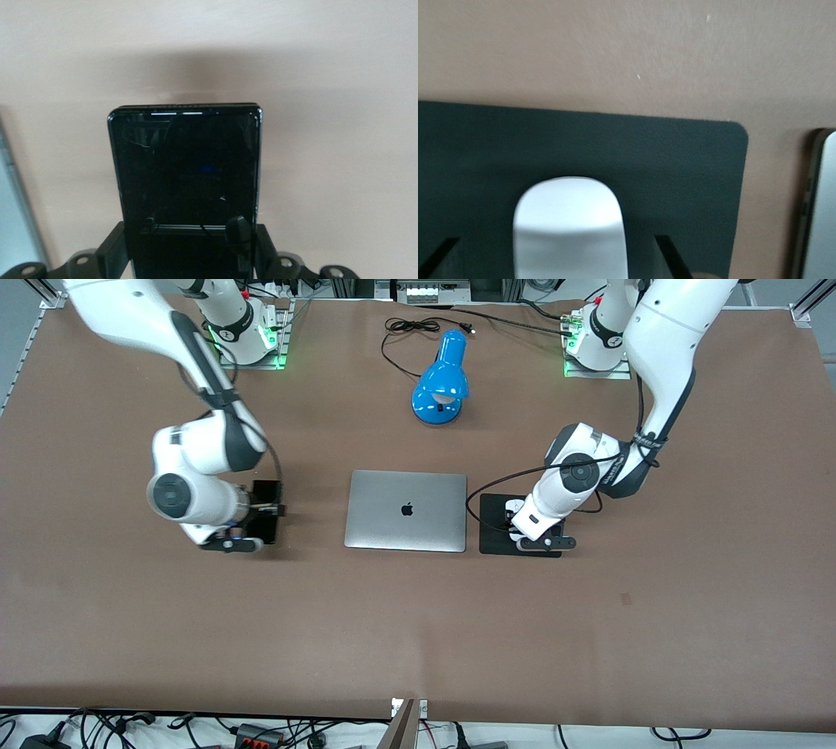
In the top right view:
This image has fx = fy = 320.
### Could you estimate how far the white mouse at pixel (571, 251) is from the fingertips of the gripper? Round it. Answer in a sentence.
Measured at the fingertips, my distance to the white mouse at pixel (571, 251) is 1 cm.

